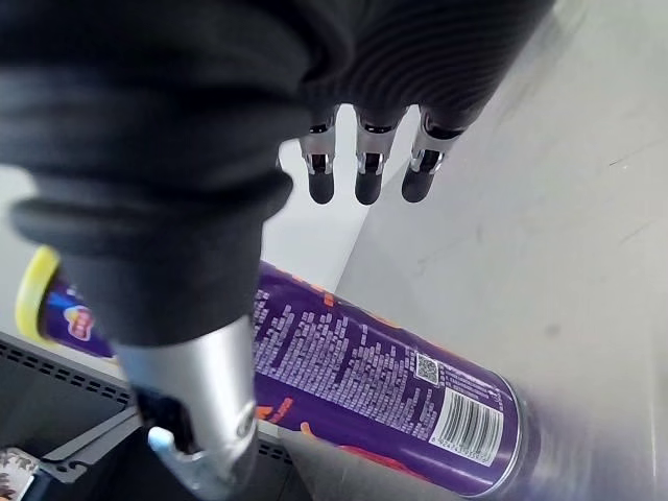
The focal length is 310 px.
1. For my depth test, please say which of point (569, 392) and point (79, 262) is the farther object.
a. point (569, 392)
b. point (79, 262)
a
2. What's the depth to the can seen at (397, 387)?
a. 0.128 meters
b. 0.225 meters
a
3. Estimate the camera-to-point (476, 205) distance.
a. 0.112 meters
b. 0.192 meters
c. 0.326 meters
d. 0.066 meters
c
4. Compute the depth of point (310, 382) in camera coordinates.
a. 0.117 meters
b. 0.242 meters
a
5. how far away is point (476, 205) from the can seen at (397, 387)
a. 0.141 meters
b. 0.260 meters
b
